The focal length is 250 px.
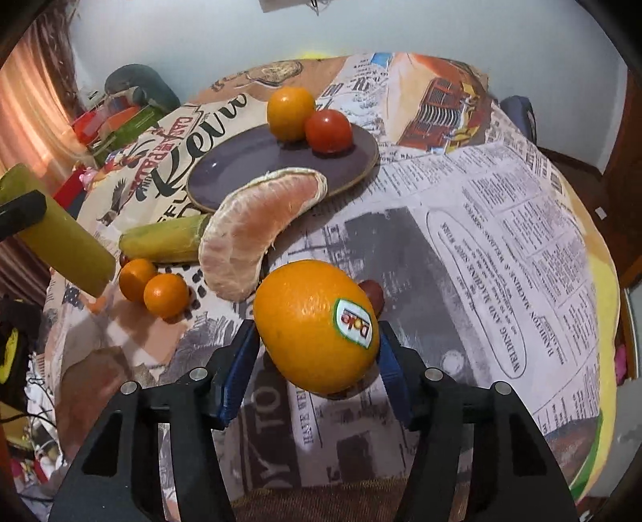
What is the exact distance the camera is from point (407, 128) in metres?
0.25

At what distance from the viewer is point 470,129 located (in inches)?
8.99

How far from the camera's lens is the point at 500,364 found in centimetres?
10.0

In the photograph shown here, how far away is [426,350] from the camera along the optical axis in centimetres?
11.8

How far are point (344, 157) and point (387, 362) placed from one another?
199 mm

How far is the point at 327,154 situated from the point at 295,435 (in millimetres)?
238

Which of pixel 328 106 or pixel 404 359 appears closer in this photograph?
pixel 404 359

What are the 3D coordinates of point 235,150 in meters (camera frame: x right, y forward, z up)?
(-0.094, 0.264, 0.138)

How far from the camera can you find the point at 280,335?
89 millimetres

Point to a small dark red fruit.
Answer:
(371, 291)

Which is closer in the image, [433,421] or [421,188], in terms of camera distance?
[433,421]

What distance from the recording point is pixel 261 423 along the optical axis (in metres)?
0.11

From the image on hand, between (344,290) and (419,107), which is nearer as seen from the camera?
(344,290)

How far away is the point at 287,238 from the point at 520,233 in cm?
18.4

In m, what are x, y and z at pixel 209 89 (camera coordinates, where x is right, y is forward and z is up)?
(-0.246, 0.440, 0.418)

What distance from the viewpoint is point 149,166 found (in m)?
0.31

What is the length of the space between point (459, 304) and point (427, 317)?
0.073 feet

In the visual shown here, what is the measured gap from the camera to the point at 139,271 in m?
0.16
